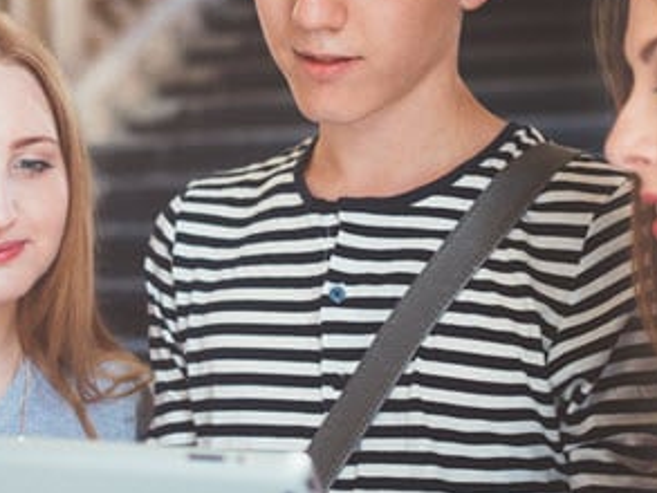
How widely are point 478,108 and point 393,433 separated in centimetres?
32

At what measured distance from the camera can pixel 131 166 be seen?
3.97 metres

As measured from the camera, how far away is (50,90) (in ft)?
4.91

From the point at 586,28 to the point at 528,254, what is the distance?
3210mm

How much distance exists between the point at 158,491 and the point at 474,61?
3.49 m

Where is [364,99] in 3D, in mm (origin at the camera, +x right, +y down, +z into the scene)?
(32, -131, 1252)

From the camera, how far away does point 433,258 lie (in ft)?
4.05

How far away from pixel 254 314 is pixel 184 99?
10.1 ft

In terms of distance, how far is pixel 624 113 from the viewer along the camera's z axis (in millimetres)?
842

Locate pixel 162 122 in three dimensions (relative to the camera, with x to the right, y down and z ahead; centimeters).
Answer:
(-50, -37, 422)

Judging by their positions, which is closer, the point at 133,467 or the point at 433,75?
the point at 133,467

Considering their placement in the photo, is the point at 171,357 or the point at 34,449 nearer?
the point at 34,449

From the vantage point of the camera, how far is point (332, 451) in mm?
1200

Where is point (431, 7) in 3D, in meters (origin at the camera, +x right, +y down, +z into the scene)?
(0.09, -0.21, 1.25)

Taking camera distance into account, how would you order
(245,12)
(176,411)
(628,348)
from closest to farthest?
(628,348), (176,411), (245,12)

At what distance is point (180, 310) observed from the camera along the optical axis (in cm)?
138

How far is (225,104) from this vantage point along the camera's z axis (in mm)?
4099

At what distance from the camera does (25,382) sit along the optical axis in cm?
150

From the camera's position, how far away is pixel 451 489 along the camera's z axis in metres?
1.22

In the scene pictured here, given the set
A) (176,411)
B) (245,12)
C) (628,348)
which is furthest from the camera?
(245,12)

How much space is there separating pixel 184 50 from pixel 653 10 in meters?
3.91

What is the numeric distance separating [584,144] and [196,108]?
1210 millimetres
